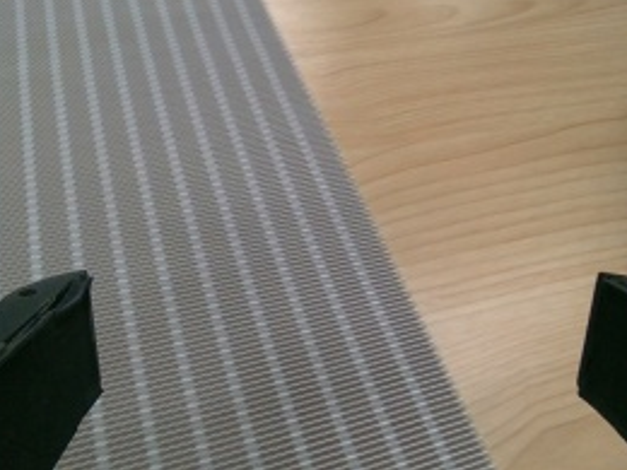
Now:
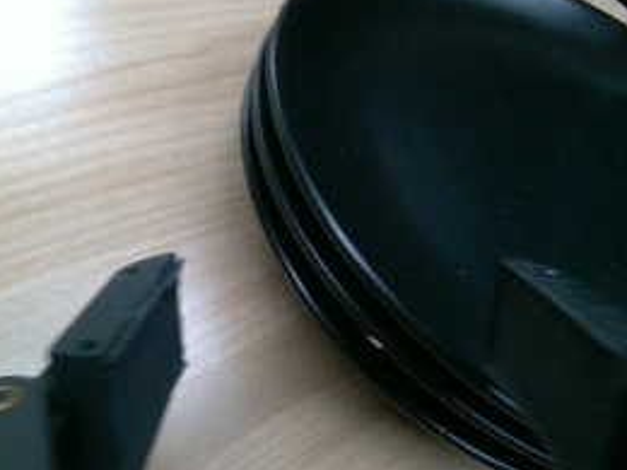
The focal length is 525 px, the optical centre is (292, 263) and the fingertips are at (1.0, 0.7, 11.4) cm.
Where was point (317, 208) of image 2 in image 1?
out of view
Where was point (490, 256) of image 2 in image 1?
out of view
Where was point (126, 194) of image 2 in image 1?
[595, 230]
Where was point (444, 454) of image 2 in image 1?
out of view
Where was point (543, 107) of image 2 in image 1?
out of view
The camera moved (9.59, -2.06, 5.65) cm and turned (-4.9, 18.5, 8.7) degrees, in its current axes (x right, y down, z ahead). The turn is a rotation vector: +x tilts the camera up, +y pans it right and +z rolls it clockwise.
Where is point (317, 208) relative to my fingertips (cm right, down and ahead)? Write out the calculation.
Match in image 1: out of view, so can't triangulate
Estimated depth ≈ 11.9 cm
Right of the camera = (x - centre x) × depth / focal length = (317 - 292) × 11.9 / 525 = 0.6 cm
Down from the camera = (y - centre y) × depth / focal length = (208 - 263) × 11.9 / 525 = -1.2 cm
From the fingertips = (right, down, depth) - fingertips = (0.6, -1.2, 11.9) - (1.0, 0.7, 11.4) = (-0.4, -1.9, 0.5) cm
Between the fingers? maybe
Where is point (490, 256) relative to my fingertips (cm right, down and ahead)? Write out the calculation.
Match in image 1: out of view, so can't triangulate
Estimated depth ≈ 17.4 cm
Right of the camera = (x - centre x) × depth / focal length = (490 - 292) × 17.4 / 525 = 6.6 cm
Down from the camera = (y - centre y) × depth / focal length = (256 - 263) × 17.4 / 525 = -0.2 cm
From the fingertips = (right, down, depth) - fingertips = (6.6, -0.2, 17.4) - (1.0, 0.7, 11.4) = (5.6, -0.9, 6.0) cm
Between the fingers? no
